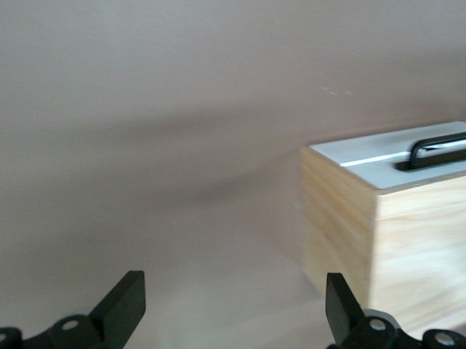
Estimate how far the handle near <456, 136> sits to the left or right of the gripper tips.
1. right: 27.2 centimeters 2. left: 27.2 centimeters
1.
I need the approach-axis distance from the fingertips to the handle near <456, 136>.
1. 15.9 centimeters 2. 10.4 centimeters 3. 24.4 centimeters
3.
